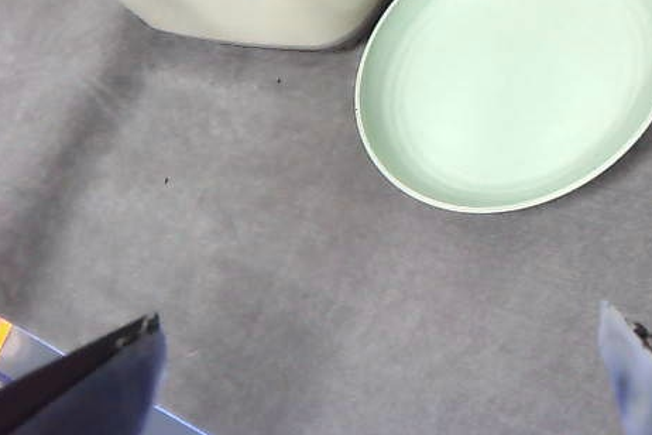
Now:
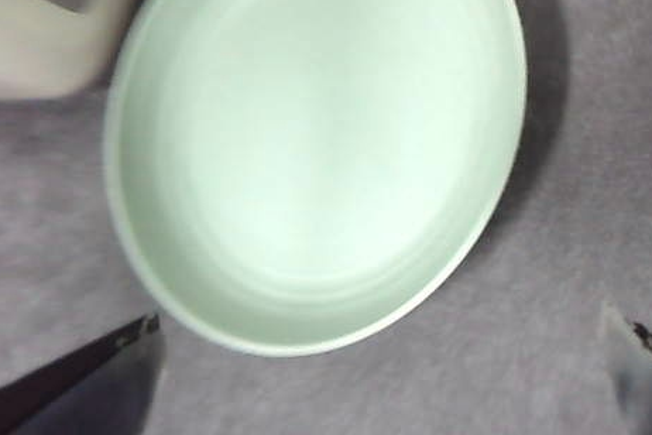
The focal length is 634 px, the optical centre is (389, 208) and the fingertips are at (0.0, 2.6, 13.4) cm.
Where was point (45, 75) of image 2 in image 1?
[315, 30]
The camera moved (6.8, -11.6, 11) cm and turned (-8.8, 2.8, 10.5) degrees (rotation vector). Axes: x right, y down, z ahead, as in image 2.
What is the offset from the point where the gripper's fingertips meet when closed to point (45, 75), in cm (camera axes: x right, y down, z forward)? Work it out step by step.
Same point in image 1: (315, 30)
Lens distortion: small
Without the rotation = (315, 30) rotated by (8.8, -2.8, -10.5) degrees = (236, -61)
Disparity in x = 236 - 45 = 191 px
Pixels from centre = 236 - 389 = -153 px
Depth = (focal length * move right - pixels from centre * move ahead) / disparity = (634 * 6.8 - (-153) * 11) / 191 = (4311.2 - (-1683)) / 191 = 5994.2 / 191 = 31.4 cm
Right of the camera ~ -16.9 cm
Down from the camera ~ -6.5 cm
Offset = (right, down, depth) - fingertips = (-16.9, -6.5, 31.4) - (0.0, 2.6, 13.4) = (-16.9, -9.1, 18.0) cm
Would the fingertips close on that exact spot? no
